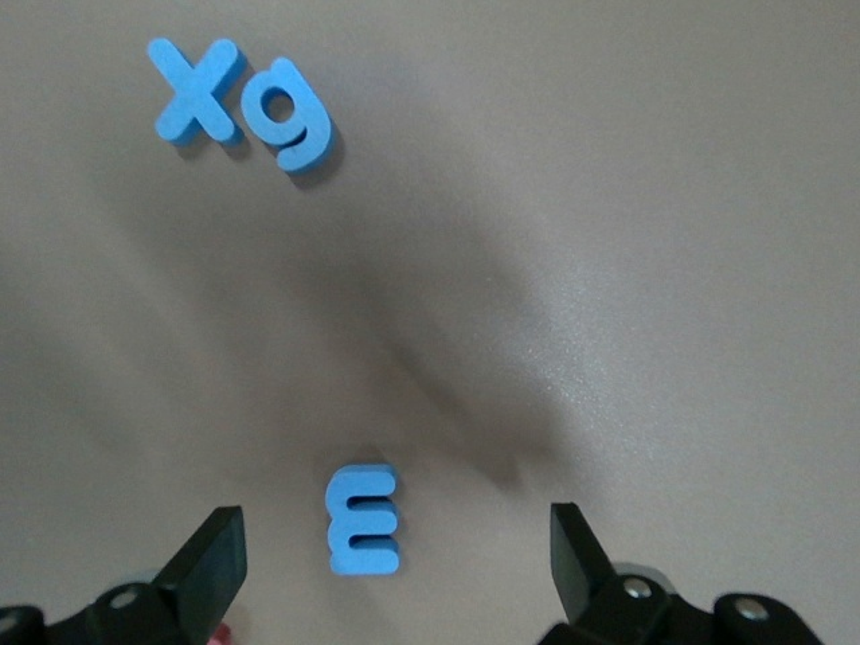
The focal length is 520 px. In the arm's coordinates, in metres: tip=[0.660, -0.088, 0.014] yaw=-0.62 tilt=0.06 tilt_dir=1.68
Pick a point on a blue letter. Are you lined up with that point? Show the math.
Blue letter: pixel (363, 544)
Going straight down, the gripper lands at: (404, 487)
Gap right in the picture: about -0.015 m
Gap up in the picture: about -0.019 m
Picture right, in the arm's axes = (cos(yaw), sin(yaw)) = (cos(-0.62), sin(-0.62)) = (0.814, -0.581)
Picture up, in the arm's axes = (-sin(yaw), cos(yaw)) = (0.581, 0.814)
Move = gap right * picture right + gap up * picture up = -0.015 * (0.814, -0.581) + (-0.019) * (0.581, 0.814) = (-0.023, -0.007) m
Target = tip + move = (0.660, -0.088) + (-0.023, -0.007) = (0.637, -0.095) m
Length of the move = sqrt((-0.023)^2 + (-0.007)^2) = 0.024 m
Lined up (within 0.02 m)? 0.024 >= 0.02, so no
